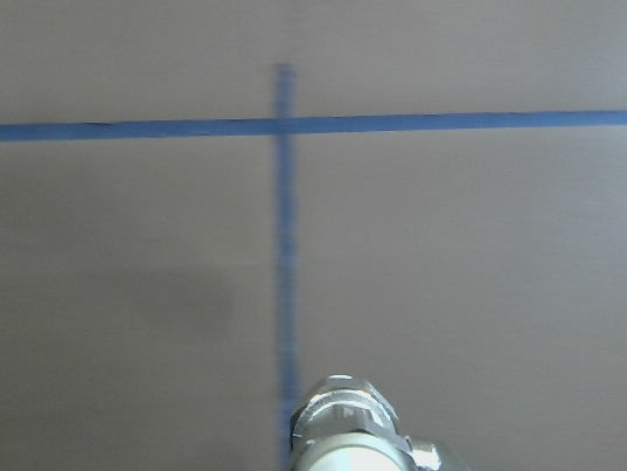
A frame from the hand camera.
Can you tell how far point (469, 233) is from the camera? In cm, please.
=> 33.5
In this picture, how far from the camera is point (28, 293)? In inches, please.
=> 11.7
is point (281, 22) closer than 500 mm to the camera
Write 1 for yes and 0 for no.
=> 1
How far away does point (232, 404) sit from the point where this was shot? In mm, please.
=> 308
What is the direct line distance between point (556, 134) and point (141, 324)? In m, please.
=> 0.279
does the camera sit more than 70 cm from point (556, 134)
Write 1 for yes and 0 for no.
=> 0
